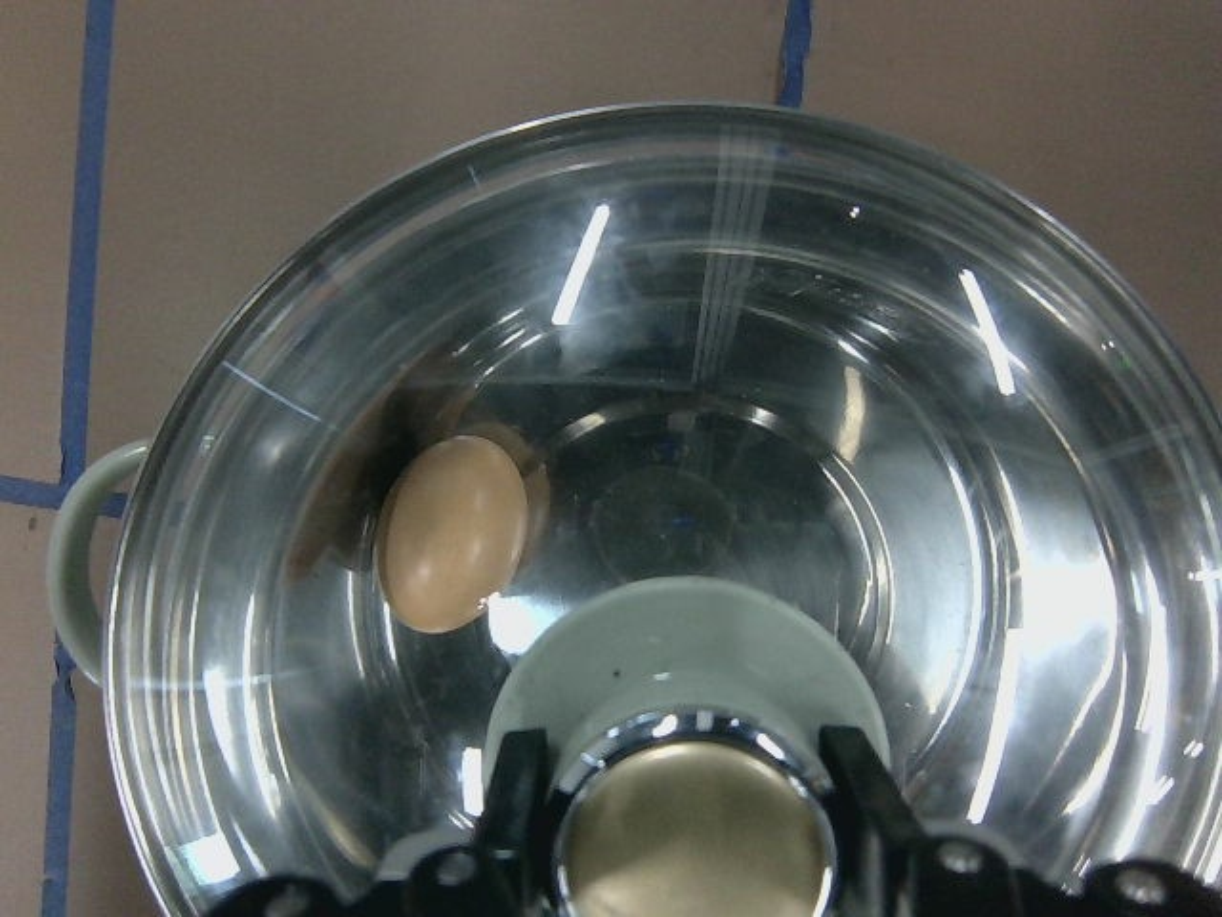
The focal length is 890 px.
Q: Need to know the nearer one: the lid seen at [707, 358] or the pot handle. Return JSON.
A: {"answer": "pot handle"}
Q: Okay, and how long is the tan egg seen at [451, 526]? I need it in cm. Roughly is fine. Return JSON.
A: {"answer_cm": 6}
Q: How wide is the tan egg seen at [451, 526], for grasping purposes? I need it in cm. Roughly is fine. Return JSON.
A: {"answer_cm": 4}
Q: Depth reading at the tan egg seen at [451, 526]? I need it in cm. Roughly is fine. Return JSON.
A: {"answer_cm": 25}
